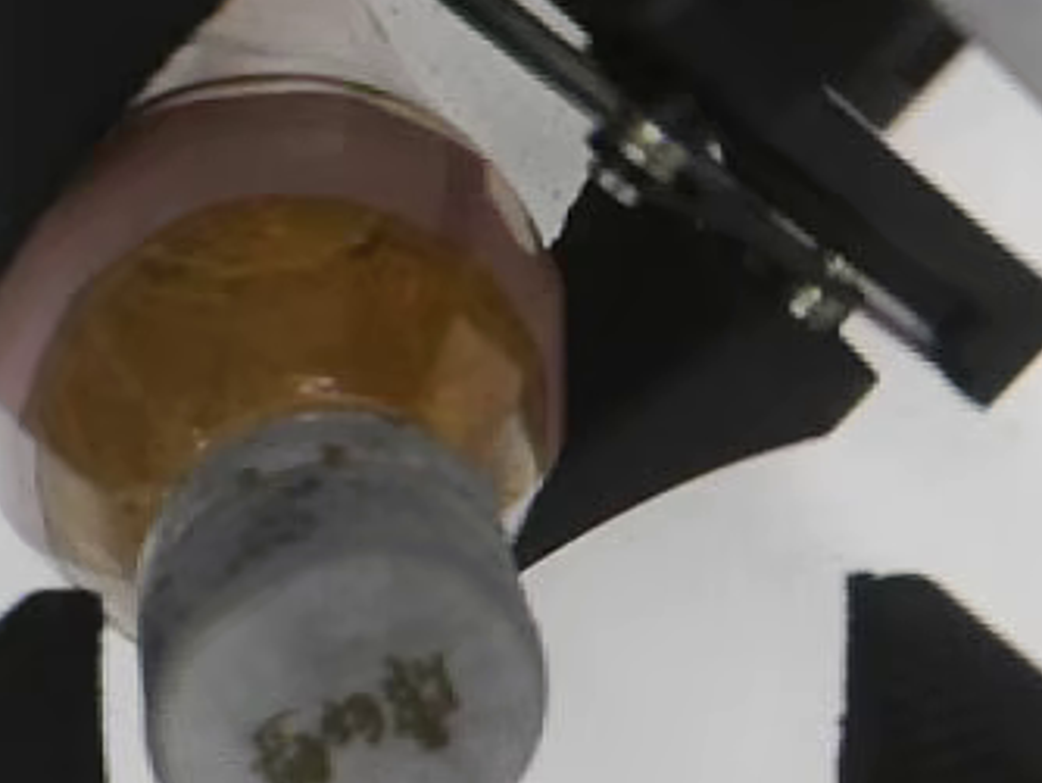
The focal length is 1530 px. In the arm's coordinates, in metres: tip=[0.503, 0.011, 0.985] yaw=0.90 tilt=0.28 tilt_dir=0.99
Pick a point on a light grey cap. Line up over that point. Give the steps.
Light grey cap: pixel (338, 628)
Spot straight below the gripper: (486, 705)
Offset right in the picture ≈ -0.013 m
Offset up in the picture ≈ 0.013 m
Picture right, in the arm's axes = (cos(yaw), sin(yaw)) = (cos(0.90), sin(0.90)) = (0.622, 0.783)
Picture up, in the arm's axes = (-sin(yaw), cos(yaw)) = (-0.783, 0.622)
Move = offset right × picture right + offset up × picture up = -0.013 × (0.622, 0.783) + 0.013 × (-0.783, 0.622) = (-0.018, -0.002) m
Target = tip + move = (0.503, 0.011) + (-0.018, -0.002) = (0.485, 0.009) m
Distance to move = √((-0.018)² + (-0.002)²) = 0.018 m
Lined up before moving (within 0.02 m)? 0.018 < 0.02, so yes
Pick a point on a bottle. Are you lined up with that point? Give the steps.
Bottle: pixel (266, 350)
Spot straight below the gripper: (486, 705)
Offset right in the picture ≈ -0.011 m
Offset up in the picture ≈ 0.019 m
Picture right, in the arm's axes = (cos(yaw), sin(yaw)) = (cos(0.90), sin(0.90)) = (0.622, 0.783)
Picture up, in the arm's axes = (-sin(yaw), cos(yaw)) = (-0.783, 0.622)
Move = offset right × picture right + offset up × picture up = -0.011 × (0.622, 0.783) + 0.019 × (-0.783, 0.622) = (-0.022, 0.003) m
Target = tip + move = (0.503, 0.011) + (-0.022, 0.003) = (0.481, 0.014) m
Distance to move = √((-0.022)² + 0.003²) = 0.022 m
Lined up (within 0.02 m)? 0.022 ≥ 0.02, so no
